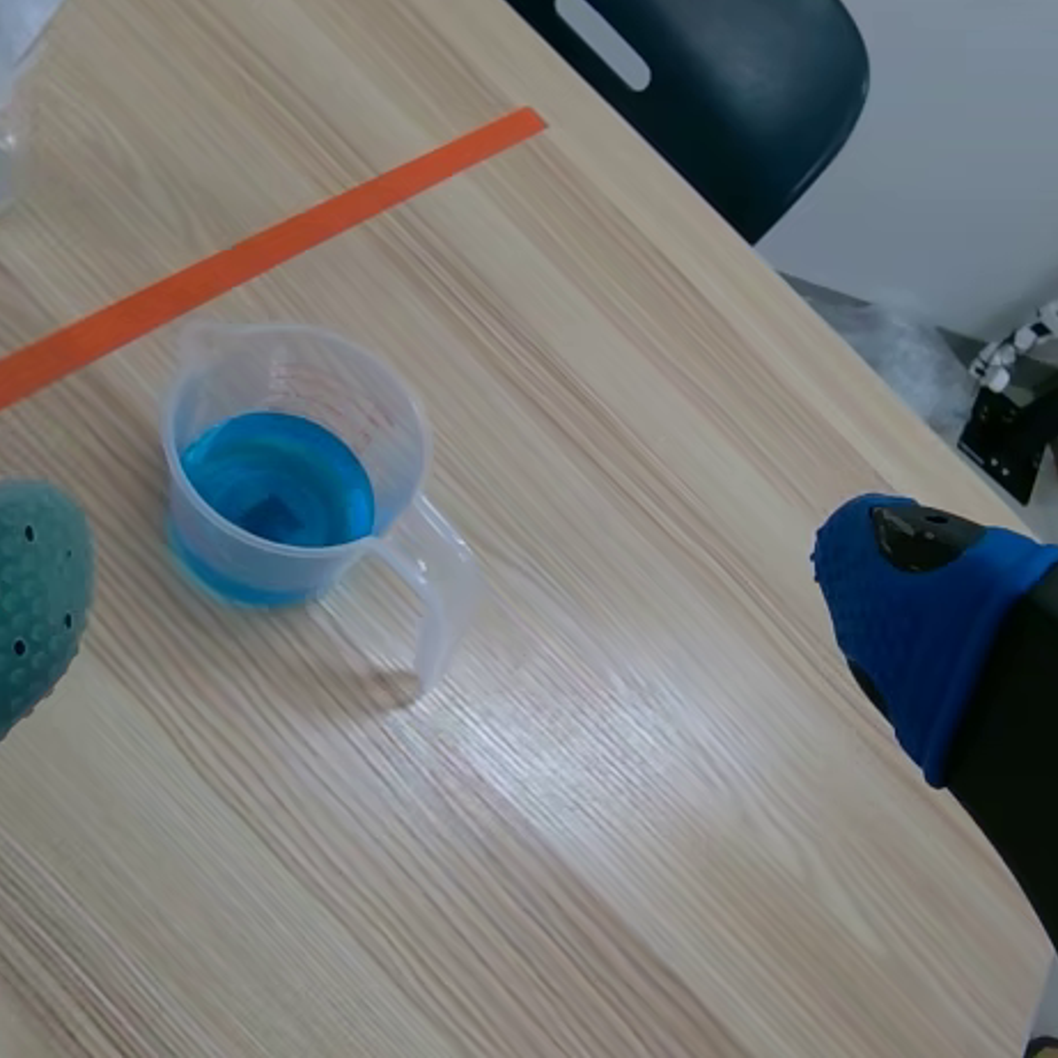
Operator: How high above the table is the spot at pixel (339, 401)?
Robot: 5.8 centimetres
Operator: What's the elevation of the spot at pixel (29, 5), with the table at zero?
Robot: 9.0 centimetres
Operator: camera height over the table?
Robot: 36.6 centimetres
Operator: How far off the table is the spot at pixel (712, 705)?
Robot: 0.0 centimetres
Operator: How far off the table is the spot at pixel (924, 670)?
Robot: 29.7 centimetres
